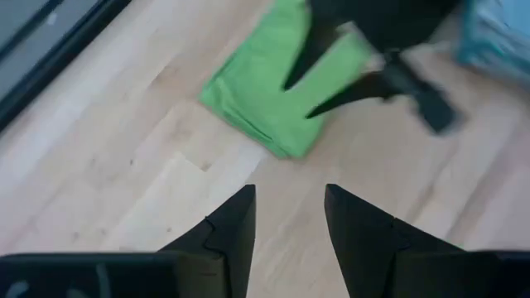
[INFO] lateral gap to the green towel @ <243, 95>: 4.2 cm to the left
